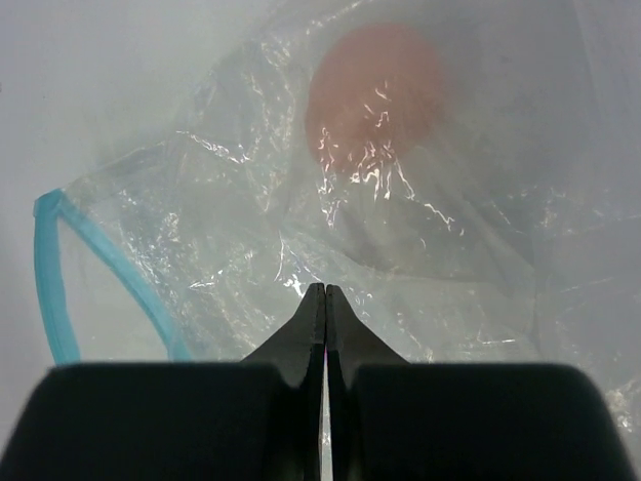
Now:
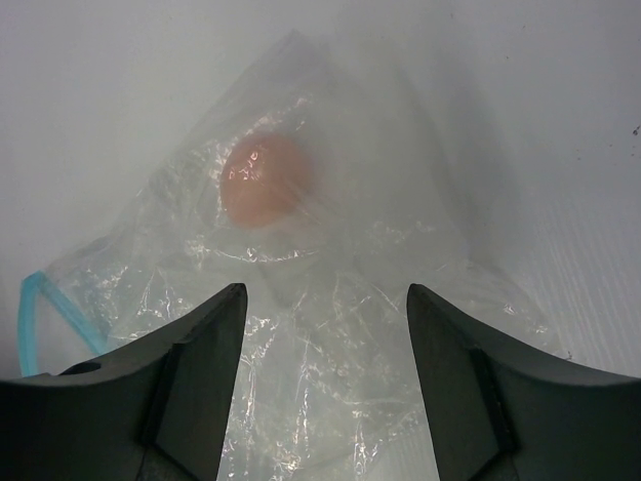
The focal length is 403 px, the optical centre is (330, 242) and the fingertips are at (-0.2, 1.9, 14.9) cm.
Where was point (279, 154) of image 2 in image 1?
[399, 56]
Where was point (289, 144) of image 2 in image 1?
[414, 36]
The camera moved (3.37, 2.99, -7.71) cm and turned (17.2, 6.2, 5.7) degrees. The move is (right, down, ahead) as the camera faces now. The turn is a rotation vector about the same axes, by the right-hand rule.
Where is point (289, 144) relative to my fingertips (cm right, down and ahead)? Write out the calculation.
In image 1: (414, 36)
Lens distortion: small
With the camera's turn undone = (414, 36) rotated by (-17.2, -6.2, -5.7) degrees = (350, 169)
Shift in x = 350 − 289 = 61 px
Pixels from centre = 350 − 330 = 20 px
Depth = (focal length × move right − pixels from centre × move ahead) ÷ shift = (403 × 3.37 − 20 × (-7.71)) ÷ 61 = (1358.11 − (-154.2)) ÷ 61 = 1512.31 ÷ 61 = 24.8 cm
Right of the camera = (x − centre x) × depth ÷ focal length = (289 − 330) × 24.8 ÷ 403 = -2.5 cm
Down from the camera = (y − centre y) × depth ÷ focal length = (144 − 242) × 24.8 ÷ 403 = -6.0 cm
Offset = (right, down, depth) − fingertips = (-2.5, -6.0, 24.8) − (-0.2, 1.9, 14.9) = (-2.3, -7.9, 9.9) cm
Is that point where the fingertips would close? no
